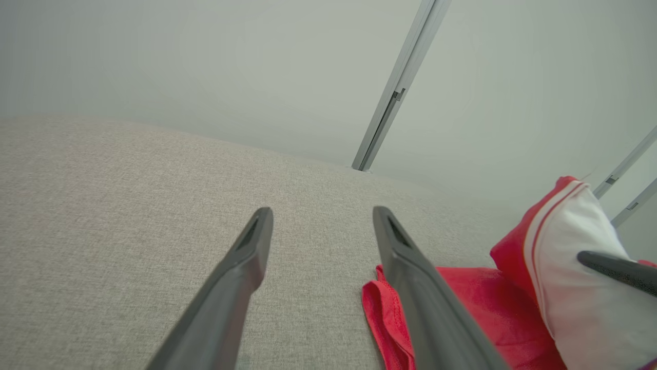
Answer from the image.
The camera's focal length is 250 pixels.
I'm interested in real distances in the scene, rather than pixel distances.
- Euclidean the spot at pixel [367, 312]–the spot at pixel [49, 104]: 815 mm
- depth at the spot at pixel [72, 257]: 175 mm
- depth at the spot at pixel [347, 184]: 400 mm
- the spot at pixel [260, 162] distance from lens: 383 mm
